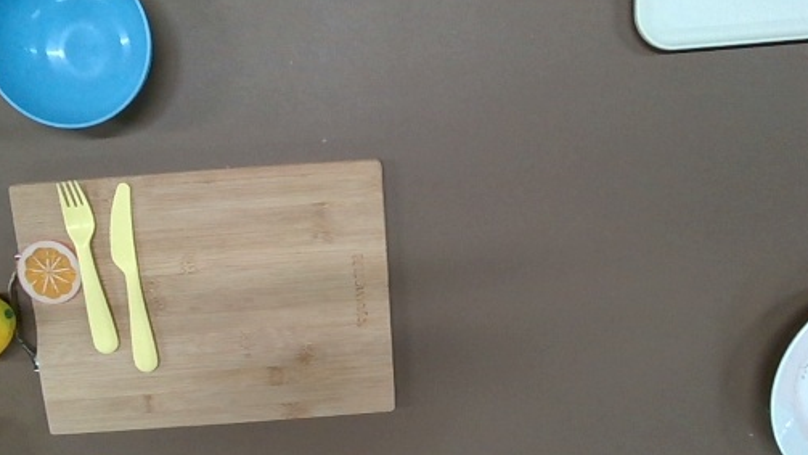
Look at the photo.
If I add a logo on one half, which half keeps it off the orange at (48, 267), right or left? Right
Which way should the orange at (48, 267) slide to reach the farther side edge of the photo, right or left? Right
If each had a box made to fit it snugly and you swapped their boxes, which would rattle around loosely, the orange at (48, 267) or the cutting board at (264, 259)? The orange
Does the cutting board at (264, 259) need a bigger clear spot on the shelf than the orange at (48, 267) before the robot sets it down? Yes
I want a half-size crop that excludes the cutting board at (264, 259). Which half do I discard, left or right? Left
